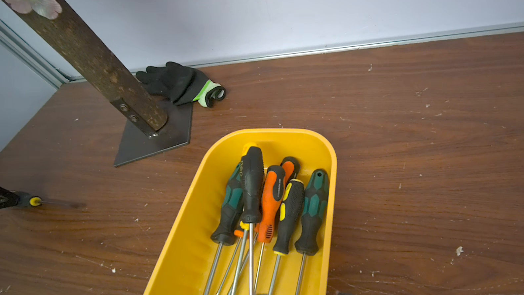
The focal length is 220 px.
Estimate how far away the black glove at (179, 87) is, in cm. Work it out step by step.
True size: about 9.0 cm
Edges: (174, 104), (186, 66)
Size in the image = sqrt((186 - 174)^2 + (104 - 66)^2) = 40 px
Distance = focal length * true size / size in the image = 220 * 9.0 / 40 = 49.5 cm
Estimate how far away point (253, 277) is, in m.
0.26
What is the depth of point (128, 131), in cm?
46.5
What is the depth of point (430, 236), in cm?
24.8
